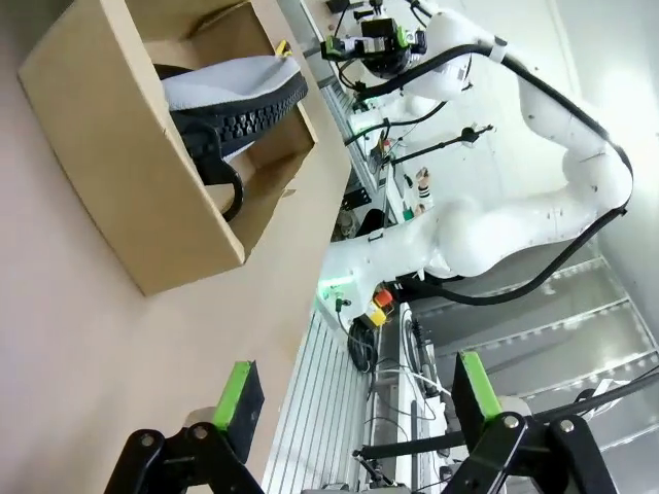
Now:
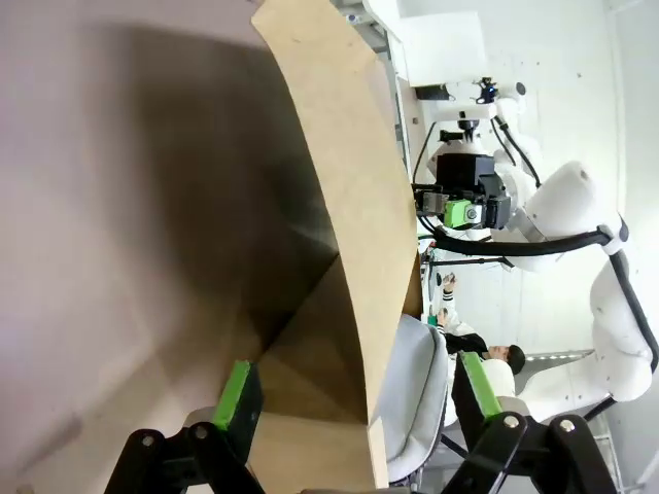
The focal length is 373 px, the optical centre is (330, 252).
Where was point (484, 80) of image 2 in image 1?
out of view
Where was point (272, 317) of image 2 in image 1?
hidden
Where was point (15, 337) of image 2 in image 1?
out of view
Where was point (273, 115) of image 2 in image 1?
out of view
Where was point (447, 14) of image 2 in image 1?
out of view
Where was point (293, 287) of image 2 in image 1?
hidden
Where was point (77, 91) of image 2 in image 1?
out of view
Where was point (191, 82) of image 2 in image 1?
out of view
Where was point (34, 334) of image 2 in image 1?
out of view
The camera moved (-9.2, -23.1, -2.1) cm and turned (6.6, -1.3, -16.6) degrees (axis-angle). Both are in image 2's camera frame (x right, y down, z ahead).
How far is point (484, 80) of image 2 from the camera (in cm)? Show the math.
Same point in image 1: out of view, so can't triangulate
Estimated depth ≈ 164.6 cm
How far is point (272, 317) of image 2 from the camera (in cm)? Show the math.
Same point in image 1: hidden, so can't triangulate
Estimated depth ≈ 26.0 cm
